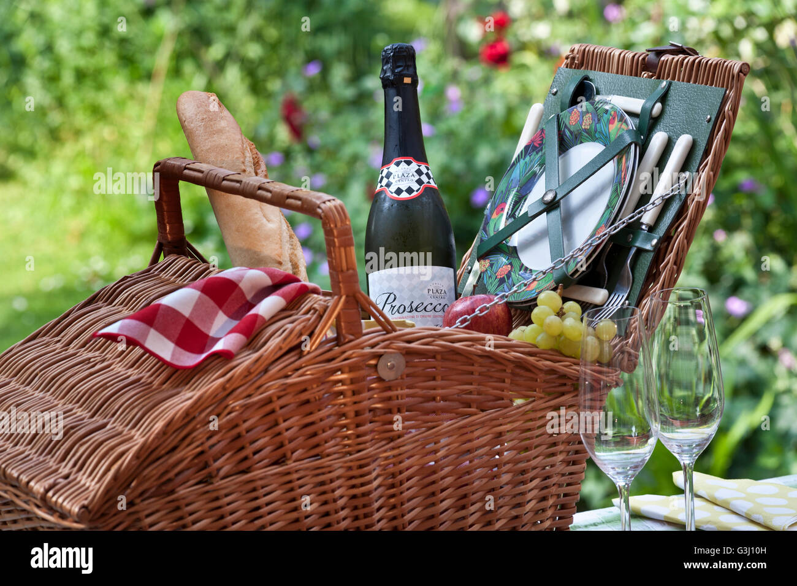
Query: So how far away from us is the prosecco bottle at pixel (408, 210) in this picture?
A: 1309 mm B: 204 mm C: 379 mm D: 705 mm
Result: A
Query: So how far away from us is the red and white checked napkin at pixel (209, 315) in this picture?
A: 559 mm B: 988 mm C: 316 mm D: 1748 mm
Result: B
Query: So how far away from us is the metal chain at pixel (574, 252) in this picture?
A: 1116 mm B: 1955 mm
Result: A
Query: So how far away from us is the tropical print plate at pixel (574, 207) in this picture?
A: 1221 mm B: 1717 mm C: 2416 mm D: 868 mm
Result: A
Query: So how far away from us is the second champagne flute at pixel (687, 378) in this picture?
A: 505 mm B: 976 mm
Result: B
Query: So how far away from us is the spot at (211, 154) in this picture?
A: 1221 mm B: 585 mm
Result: A
